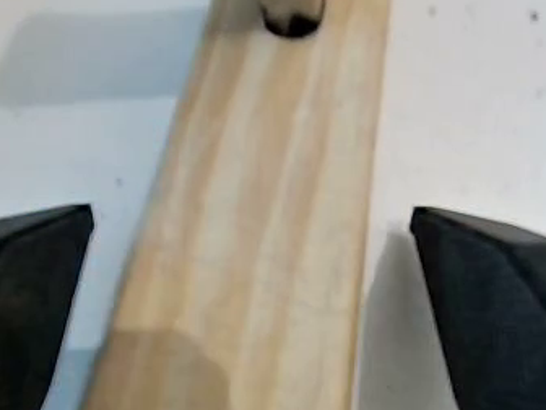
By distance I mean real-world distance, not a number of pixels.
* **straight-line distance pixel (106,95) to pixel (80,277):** 5.1 cm
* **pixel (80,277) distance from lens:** 10.0 cm
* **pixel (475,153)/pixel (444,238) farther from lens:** pixel (475,153)
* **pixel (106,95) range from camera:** 12.5 cm
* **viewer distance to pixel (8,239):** 7.3 cm
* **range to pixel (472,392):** 8.2 cm
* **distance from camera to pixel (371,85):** 9.5 cm
